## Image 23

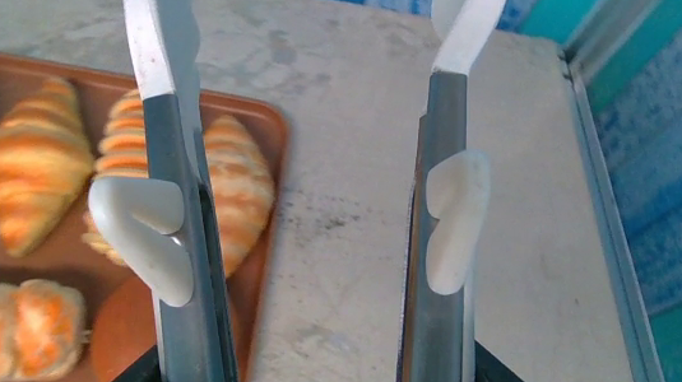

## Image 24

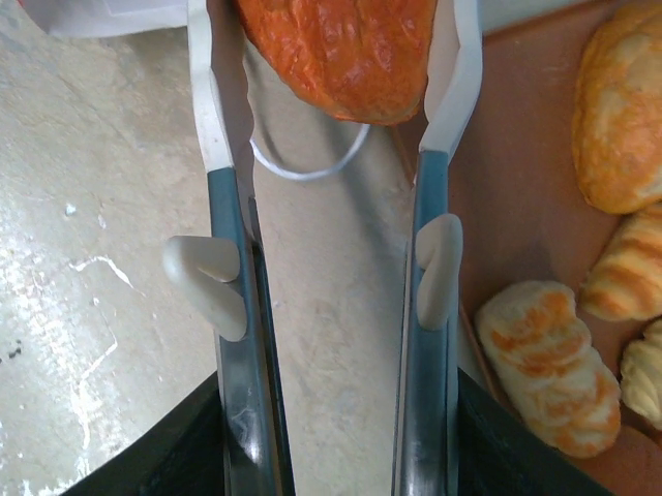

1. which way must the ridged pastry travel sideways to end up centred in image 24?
Left
